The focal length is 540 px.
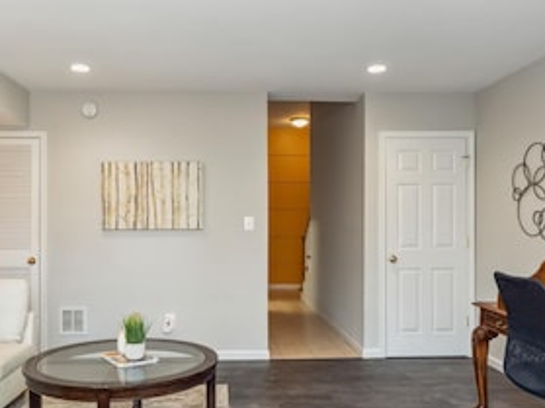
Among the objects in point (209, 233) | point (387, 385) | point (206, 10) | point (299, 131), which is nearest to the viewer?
point (206, 10)

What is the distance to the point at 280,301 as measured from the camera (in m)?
8.65

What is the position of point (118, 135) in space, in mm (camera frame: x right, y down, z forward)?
(-1422, -609, 4944)

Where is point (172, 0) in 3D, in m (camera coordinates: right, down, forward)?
(-0.55, -1.10, 3.03)

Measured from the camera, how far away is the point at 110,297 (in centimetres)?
485

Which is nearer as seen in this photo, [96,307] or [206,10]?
[206,10]

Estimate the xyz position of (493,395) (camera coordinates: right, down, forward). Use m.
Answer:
(1.61, 1.41, 3.93)

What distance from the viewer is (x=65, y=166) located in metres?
4.89

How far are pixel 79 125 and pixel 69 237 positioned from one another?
3.34 ft

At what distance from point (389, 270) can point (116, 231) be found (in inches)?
101

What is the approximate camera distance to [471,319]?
512 cm

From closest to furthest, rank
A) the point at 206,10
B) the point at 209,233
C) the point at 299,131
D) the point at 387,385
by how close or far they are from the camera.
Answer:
the point at 206,10
the point at 387,385
the point at 209,233
the point at 299,131

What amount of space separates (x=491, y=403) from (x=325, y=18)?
2.81 metres

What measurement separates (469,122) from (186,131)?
266 centimetres

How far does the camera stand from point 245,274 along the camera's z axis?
497cm

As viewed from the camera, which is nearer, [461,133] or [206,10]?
[206,10]

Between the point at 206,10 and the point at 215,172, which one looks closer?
the point at 206,10

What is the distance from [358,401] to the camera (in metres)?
3.78

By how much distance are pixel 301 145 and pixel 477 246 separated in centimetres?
540

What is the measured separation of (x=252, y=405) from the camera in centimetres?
364

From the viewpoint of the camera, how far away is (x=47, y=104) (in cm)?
491

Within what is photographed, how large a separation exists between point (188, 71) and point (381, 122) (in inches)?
75.4

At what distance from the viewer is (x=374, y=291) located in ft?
16.6
